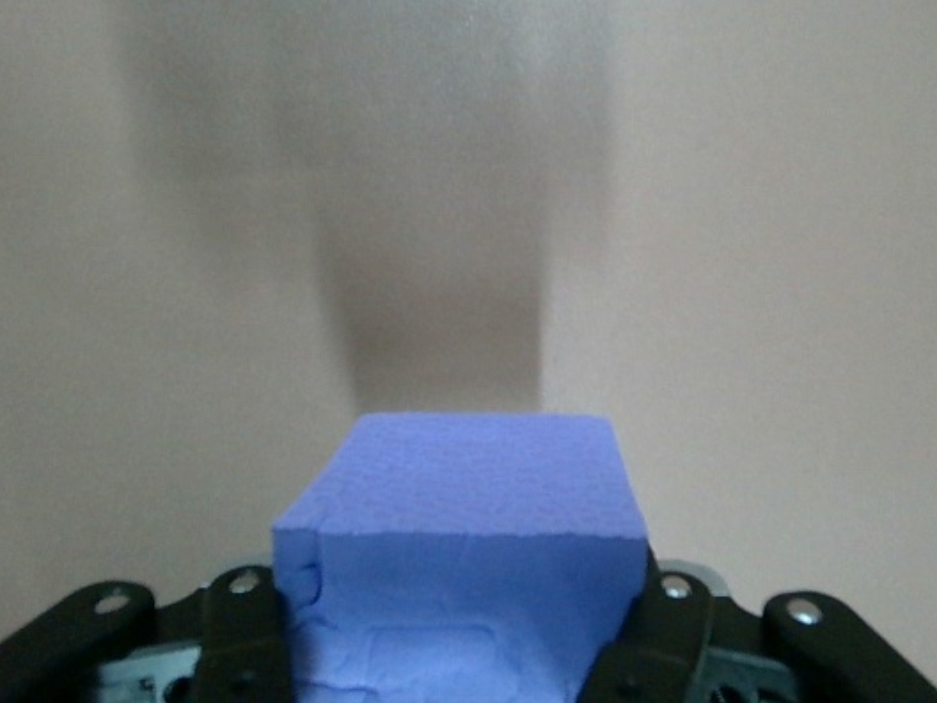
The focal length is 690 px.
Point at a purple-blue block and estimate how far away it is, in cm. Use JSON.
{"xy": [458, 560], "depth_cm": 10.7}
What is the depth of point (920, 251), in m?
0.237
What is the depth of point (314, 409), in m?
0.227
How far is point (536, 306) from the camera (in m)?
0.228
